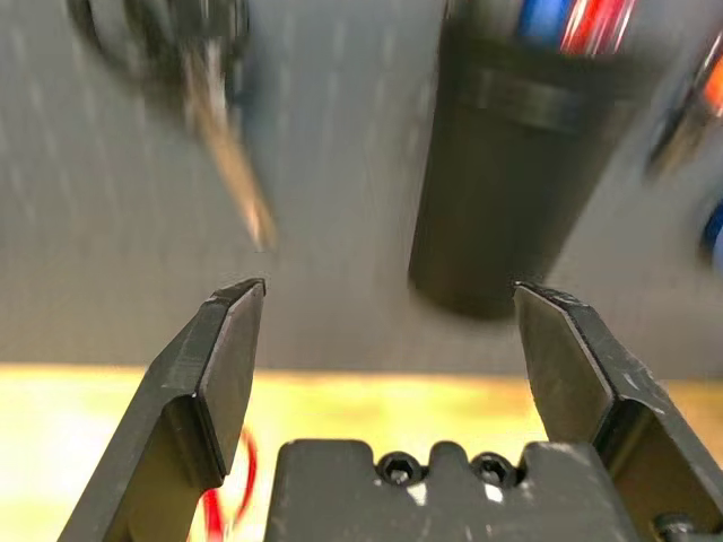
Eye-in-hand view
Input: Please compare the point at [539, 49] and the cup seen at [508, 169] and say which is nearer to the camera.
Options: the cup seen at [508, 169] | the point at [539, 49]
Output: the point at [539, 49]
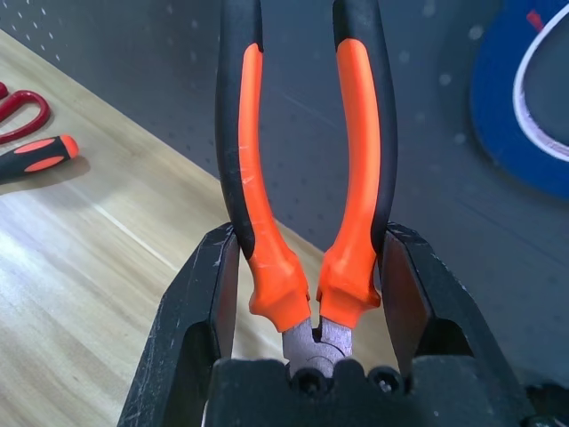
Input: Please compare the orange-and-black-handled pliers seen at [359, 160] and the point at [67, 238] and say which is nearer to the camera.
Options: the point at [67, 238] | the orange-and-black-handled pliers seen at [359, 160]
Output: the orange-and-black-handled pliers seen at [359, 160]
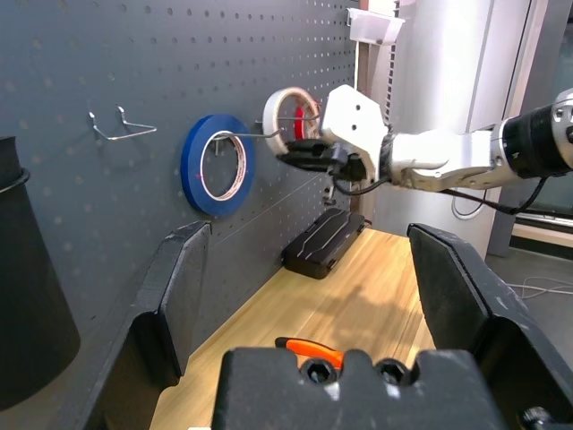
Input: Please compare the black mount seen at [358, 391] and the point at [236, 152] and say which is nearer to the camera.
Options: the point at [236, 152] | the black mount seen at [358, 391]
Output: the black mount seen at [358, 391]
